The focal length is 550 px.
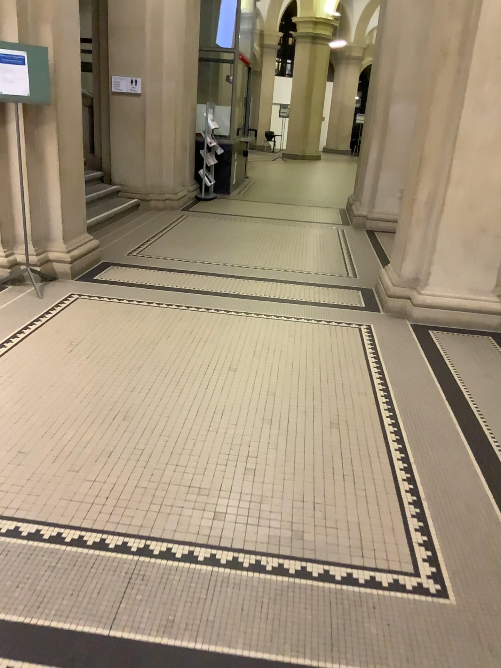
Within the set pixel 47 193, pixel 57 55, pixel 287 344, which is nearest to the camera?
pixel 287 344

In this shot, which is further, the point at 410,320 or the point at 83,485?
the point at 410,320

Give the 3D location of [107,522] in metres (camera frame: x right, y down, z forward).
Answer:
(-0.53, 0.73, 2.07)

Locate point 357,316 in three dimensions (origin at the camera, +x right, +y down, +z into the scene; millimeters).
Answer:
(871, -88, 4457)

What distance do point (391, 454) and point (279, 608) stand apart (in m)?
1.08

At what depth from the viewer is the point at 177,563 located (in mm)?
1899

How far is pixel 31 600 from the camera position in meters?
1.71

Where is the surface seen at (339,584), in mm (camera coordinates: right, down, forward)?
(303, 872, 1868)

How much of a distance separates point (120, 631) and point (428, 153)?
3841mm

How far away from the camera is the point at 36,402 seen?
285 centimetres

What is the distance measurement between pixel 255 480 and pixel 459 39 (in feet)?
11.1

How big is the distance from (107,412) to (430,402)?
1.79 meters

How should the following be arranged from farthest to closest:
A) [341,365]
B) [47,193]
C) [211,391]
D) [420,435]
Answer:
[47,193], [341,365], [211,391], [420,435]

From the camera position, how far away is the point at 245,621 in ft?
5.63

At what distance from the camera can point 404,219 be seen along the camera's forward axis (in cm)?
462

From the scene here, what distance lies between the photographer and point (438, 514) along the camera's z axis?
7.36 ft

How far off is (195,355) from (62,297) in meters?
1.48

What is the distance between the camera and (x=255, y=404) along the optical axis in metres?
3.01

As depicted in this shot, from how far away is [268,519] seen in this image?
2150 mm

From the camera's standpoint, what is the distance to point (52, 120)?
446cm

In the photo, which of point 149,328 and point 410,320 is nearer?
point 149,328

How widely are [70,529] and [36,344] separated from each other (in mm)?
1757

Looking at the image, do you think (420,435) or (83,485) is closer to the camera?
(83,485)
